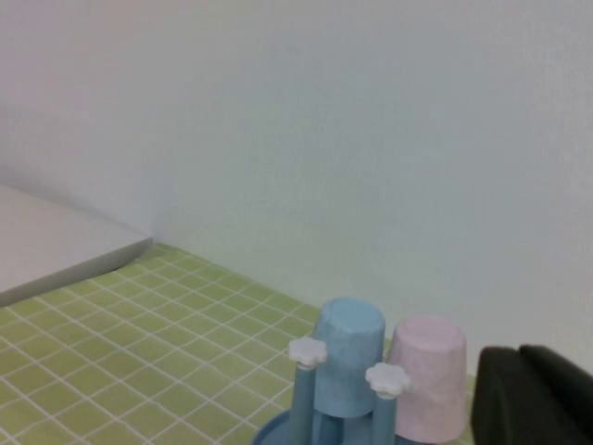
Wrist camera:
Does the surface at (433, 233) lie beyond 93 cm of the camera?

no

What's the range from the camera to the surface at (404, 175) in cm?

66.2 cm or so.

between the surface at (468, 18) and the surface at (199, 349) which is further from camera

That's the surface at (199, 349).

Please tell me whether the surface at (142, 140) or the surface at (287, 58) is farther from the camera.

The surface at (142, 140) is the farther one.

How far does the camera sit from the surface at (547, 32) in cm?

The surface at (547, 32) sits about 53.3 cm away.

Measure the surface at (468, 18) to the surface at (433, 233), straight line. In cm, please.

Straight line: 23.8 cm.

